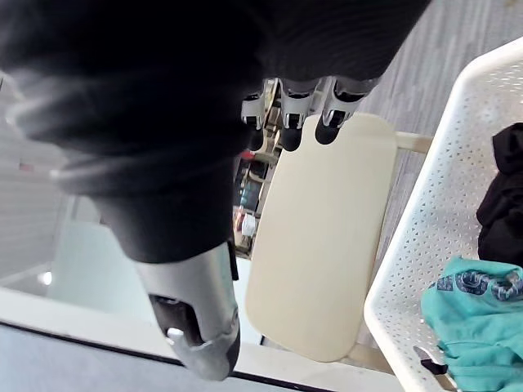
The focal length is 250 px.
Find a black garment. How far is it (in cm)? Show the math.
Position in the image: (503, 197)
Edges: (499, 132), (499, 261)
Span in pixels = 261 − 132 = 129 px
Actual span ≈ 15.3 cm
Depth = focal length × actual span ÷ span in pixels = 250 × 15.3 ÷ 129 = 29.7 cm
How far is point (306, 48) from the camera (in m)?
0.063
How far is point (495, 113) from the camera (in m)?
0.280
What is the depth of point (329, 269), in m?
0.403
